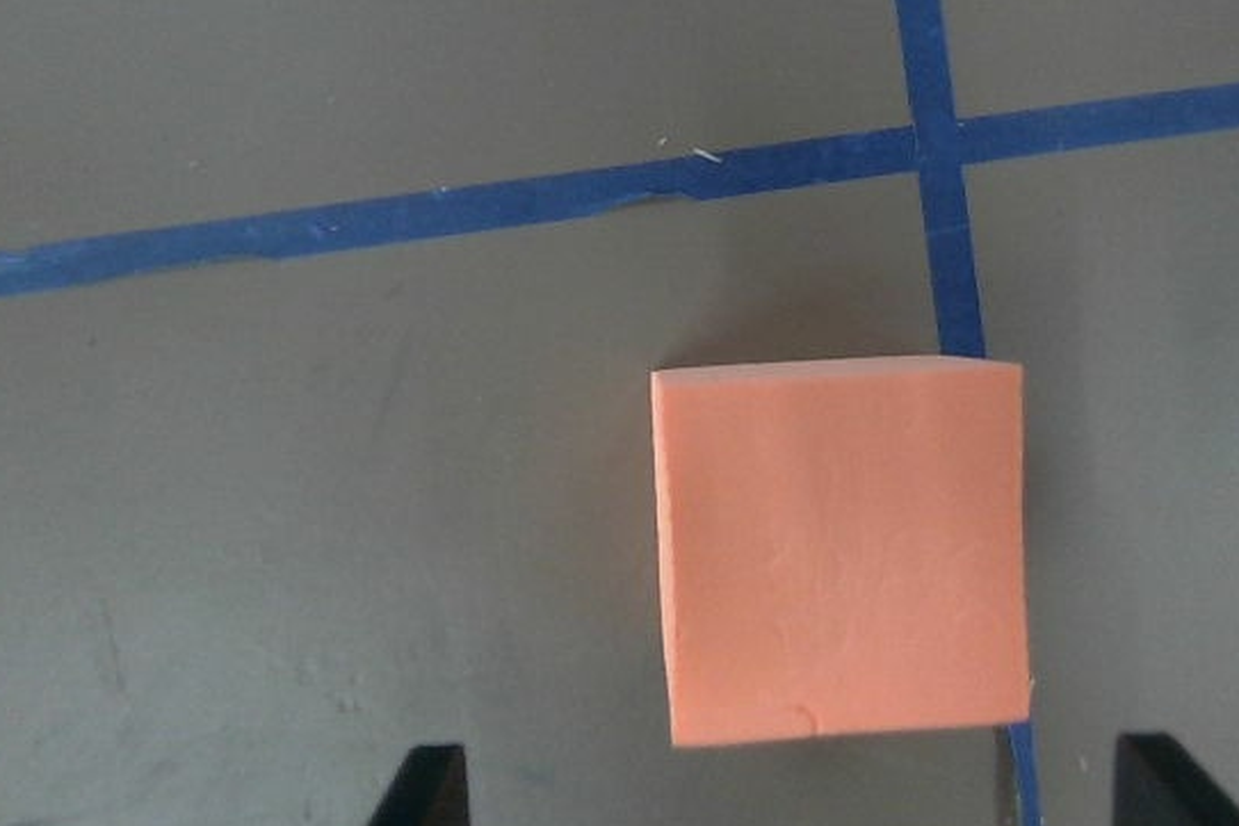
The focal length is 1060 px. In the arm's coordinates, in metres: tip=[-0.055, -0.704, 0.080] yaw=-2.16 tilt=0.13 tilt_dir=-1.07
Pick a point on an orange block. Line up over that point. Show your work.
Orange block: at (840, 494)
Where the gripper would land: (774, 733)
Offset right in the image ≈ 0.012 m
Offset up in the image ≈ 0.040 m
Image right, in the arm's axes = (cos(yaw), sin(yaw)) = (cos(-2.16), sin(-2.16)) = (-0.556, -0.831)
Image up, in the arm's axes = (-sin(yaw), cos(yaw)) = (0.831, -0.556)
Move = offset right × image right + offset up × image up = 0.012 × (-0.556, -0.831) + 0.040 × (0.831, -0.556) = (0.027, -0.032) m
Goal = tip + move = (-0.055, -0.704) + (0.027, -0.032) = (-0.028, -0.736) m
Distance to move = √(0.027² + (-0.032)²) = 0.042 m
Lined up before the move (within 0.02 m)? 0.042 ≥ 0.02, so no
